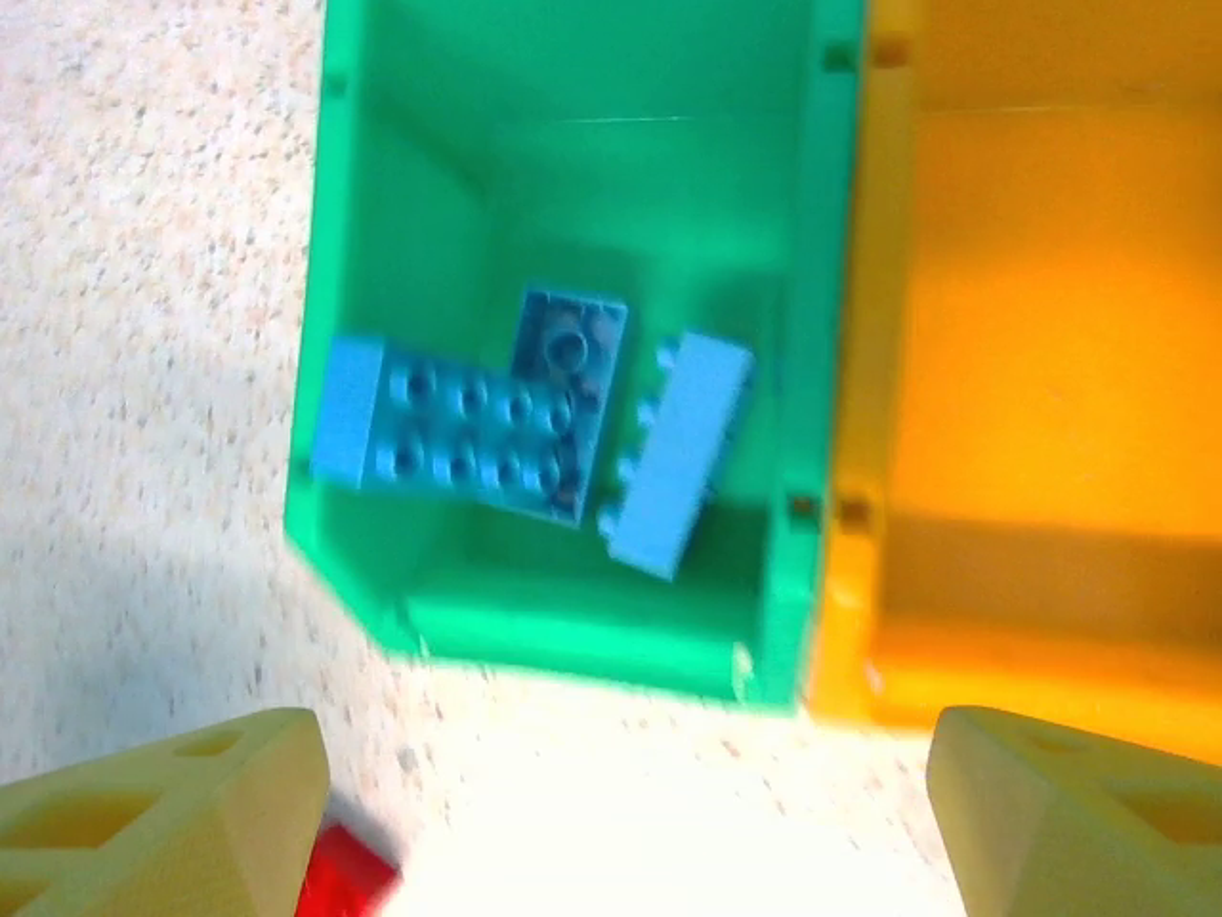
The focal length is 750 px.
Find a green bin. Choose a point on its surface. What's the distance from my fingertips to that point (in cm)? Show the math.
Where the fingertips would meet: pixel (624, 743), depth ≈ 9.3 cm
Green bin: pixel (575, 115), depth ≈ 23.4 cm
Forward = object depth - fingertip depth = 23.4 - 9.3 = 14.1 cm
Right of the fingertips ≈ -1.3 cm
Down from the fingertips ≈ -14.5 cm
Straight-line distance = √(forward² + right² + down²) = √(14.1² + (-1.3)² + (-14.5)²) = 20.3 cm
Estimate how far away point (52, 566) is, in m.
0.289
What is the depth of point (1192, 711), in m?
0.159
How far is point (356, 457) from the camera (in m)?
0.160
